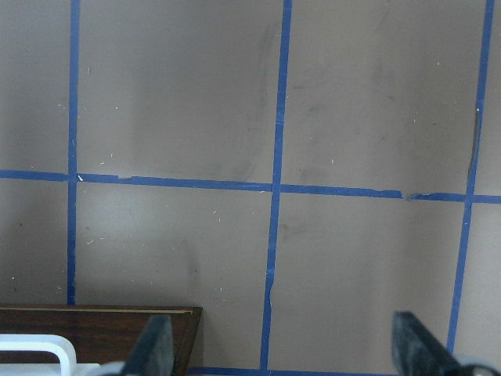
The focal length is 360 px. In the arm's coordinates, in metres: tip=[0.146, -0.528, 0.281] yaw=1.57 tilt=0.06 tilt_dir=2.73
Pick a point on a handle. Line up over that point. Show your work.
Handle: pixel (56, 345)
Going straight down, the gripper lands at: (258, 225)
Error right in the image ≈ -0.158 m
Error up in the image ≈ -0.060 m
Image right, in the arm's axes = (cos(yaw), sin(yaw)) = (cos(1.57), sin(1.57)) = (0.001, 1.000)
Image up, in the arm's axes = (-sin(yaw), cos(yaw)) = (-1.000, 0.001)
Move = error right * image right + error up * image up = -0.158 * (0.001, 1.000) + (-0.060) * (-1.000, 0.001) = (0.060, -0.158) m
New position = tip + move = (0.146, -0.528) + (0.060, -0.158) = (0.206, -0.686) m
Length of the move = sqrt(0.060^2 + (-0.158)^2) = 0.169 m
Already lined up (within 0.02 m)? 0.169 >= 0.02, so no
